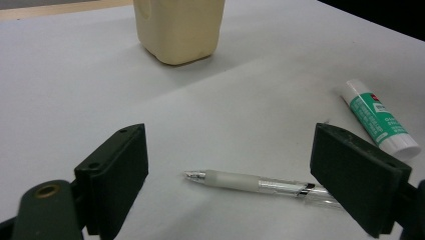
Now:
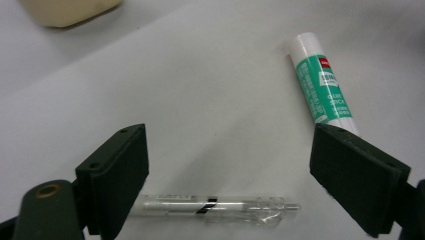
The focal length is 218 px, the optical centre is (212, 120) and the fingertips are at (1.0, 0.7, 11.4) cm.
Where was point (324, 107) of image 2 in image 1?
[383, 127]
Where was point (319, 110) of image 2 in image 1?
[379, 129]
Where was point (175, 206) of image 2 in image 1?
[281, 188]
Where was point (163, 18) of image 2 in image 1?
[242, 65]
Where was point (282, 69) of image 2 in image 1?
[337, 105]
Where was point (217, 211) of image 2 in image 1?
[313, 195]
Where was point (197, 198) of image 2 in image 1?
[298, 183]
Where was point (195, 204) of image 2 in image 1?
[296, 188]
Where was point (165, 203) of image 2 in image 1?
[273, 185]
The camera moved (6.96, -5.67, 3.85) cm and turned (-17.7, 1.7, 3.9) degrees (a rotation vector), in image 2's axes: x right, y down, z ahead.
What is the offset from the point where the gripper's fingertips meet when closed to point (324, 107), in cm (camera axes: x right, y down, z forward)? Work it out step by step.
Same point in image 1: (383, 127)
Lens distortion: small
Without the rotation = (383, 127) rotated by (17.7, -1.7, -3.9) degrees = (378, 47)
Parallax in y = 47 - 107 = -60 px
Pixels from centre = 47 - 120 = -73 px
Depth = (focal length × move down - pixels from centre × move ahead) / parallax = (218 × (-5.67) - (-73) × 3.85) / (-60) = (-1236.06 - (-281.05)) / (-60) = -955.01 / (-60) = 15.9 cm
Right of the camera = (x - centre x) × depth / focal length = (324 - 212) × 15.9 / 218 = 8.2 cm
Down from the camera = (y - centre y) × depth / focal length = (107 - 120) × 15.9 / 218 = -0.9 cm
From the fingertips = (right, down, depth) - fingertips = (8.2, -0.9, 15.9) - (1.0, 0.7, 11.4) = (7.2, -1.6, 4.5) cm
If I closed now, would that point be between the fingertips? no
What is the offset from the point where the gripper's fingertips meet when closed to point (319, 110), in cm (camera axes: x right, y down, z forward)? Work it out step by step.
Same point in image 1: (379, 129)
Lens distortion: small
Without the rotation = (379, 129) rotated by (17.7, -1.7, -3.9) degrees = (374, 49)
Parallax in y = 49 - 110 = -61 px
Pixels from centre = 49 - 120 = -71 px
Depth = (focal length × move down - pixels from centre × move ahead) / parallax = (218 × (-5.67) - (-71) × 3.85) / (-61) = (-1236.06 - (-273.35)) / (-61) = -962.71 / (-61) = 15.8 cm
Right of the camera = (x - centre x) × depth / focal length = (319 - 212) × 15.8 / 218 = 7.8 cm
Down from the camera = (y - centre y) × depth / focal length = (110 - 120) × 15.8 / 218 = -0.7 cm
From the fingertips = (right, down, depth) - fingertips = (7.8, -0.7, 15.8) - (1.0, 0.7, 11.4) = (6.8, -1.4, 4.4) cm
If I closed now, would that point be between the fingertips? no
